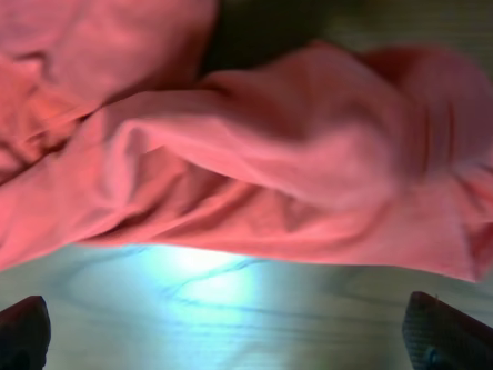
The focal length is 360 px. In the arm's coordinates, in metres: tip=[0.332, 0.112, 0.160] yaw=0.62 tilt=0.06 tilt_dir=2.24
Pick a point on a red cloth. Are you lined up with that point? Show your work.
Red cloth: at (50, 113)
Where the gripper would land: (225, 171)
Gap right in the image ≈ -0.121 m
Gap up in the image ≈ 0.027 m
Image right, in the arm's axes = (cos(yaw), sin(yaw)) = (cos(0.62), sin(0.62)) = (0.814, 0.581)
Image up, in the arm's axes = (-sin(yaw), cos(yaw)) = (-0.581, 0.814)
Move = gap right · image right + gap up · image up = -0.121 · (0.814, 0.581) + 0.027 · (-0.581, 0.814) = (-0.114, -0.048) m
Goal = tip + move = (0.332, 0.112) + (-0.114, -0.048) = (0.218, 0.064) m
Distance to move = √((-0.114)² + (-0.048)²) = 0.124 m
Lined up (within 0.02 m)? 0.124 ≥ 0.02, so no
